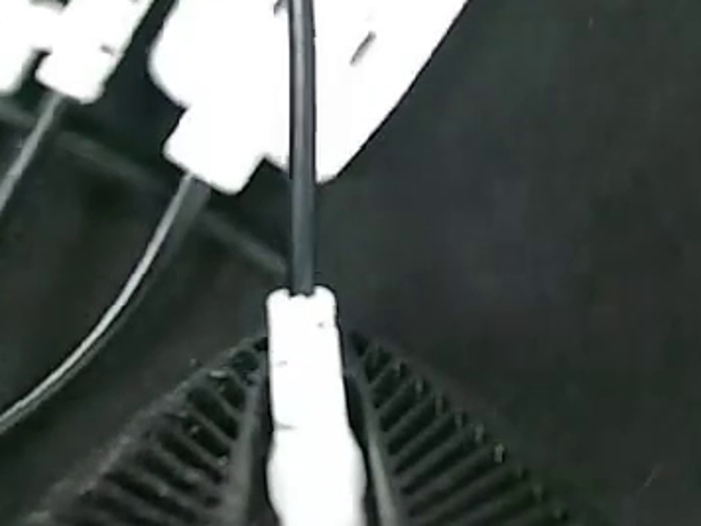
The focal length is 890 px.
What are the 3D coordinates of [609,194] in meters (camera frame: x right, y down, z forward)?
(0.044, -0.012, 0.151)

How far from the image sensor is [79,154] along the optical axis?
0.429 ft

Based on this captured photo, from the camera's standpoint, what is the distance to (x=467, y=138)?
0.143 meters

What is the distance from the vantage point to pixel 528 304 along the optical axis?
154 mm

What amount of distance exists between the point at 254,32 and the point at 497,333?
0.068 meters

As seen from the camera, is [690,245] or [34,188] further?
[690,245]

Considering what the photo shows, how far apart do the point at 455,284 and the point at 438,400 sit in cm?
4.0

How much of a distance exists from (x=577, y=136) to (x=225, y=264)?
0.062 m

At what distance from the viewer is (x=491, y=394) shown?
15.8cm

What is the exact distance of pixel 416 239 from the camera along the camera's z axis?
14.6 cm

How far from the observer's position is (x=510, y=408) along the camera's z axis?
16.0 centimetres

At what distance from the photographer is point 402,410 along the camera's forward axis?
115 millimetres

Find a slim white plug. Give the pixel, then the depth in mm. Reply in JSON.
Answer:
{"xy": [306, 501], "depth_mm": 113}

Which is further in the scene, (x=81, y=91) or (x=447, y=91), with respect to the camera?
(x=447, y=91)

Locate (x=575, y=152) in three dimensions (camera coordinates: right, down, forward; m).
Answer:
(0.038, -0.018, 0.148)

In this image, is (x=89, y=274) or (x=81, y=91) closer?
(x=81, y=91)

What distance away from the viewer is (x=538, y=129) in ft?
0.477

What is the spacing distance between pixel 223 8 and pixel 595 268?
3.10 inches
